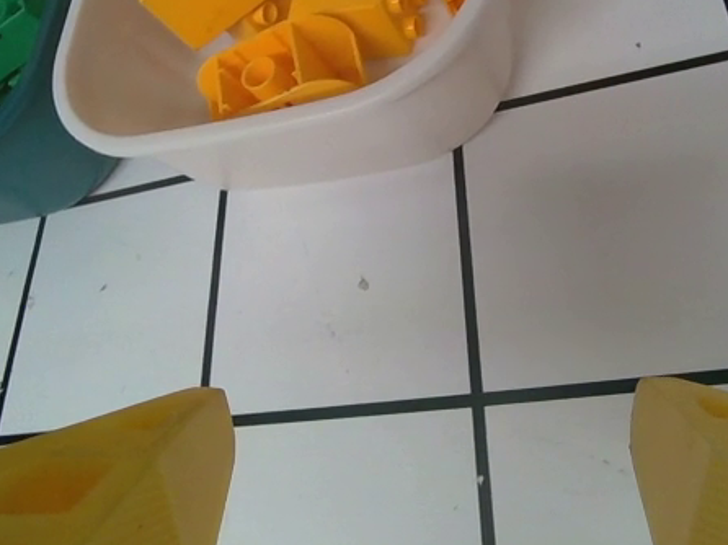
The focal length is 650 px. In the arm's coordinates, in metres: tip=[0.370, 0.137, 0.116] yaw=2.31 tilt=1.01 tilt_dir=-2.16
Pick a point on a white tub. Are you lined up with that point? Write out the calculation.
White tub: at (350, 134)
Spot straight below the gripper: (558, 473)
Gap right in the picture ≈ -0.045 m
Gap up in the picture ≈ 0.093 m
Picture right, in the arm's axes = (cos(yaw), sin(yaw)) = (cos(2.31), sin(2.31)) = (-0.674, 0.739)
Picture up, in the arm's axes = (-sin(yaw), cos(yaw)) = (-0.739, -0.674)
Move = gap right × picture right + gap up × picture up = -0.045 × (-0.674, 0.739) + 0.093 × (-0.739, -0.674) = (-0.038, -0.096) m
Target = tip + move = (0.370, 0.137) + (-0.038, -0.096) = (0.332, 0.041) m
Distance to move = √((-0.038)² + (-0.096)²) = 0.103 m
Lined up (within 0.02 m)? 0.103 ≥ 0.02, so no
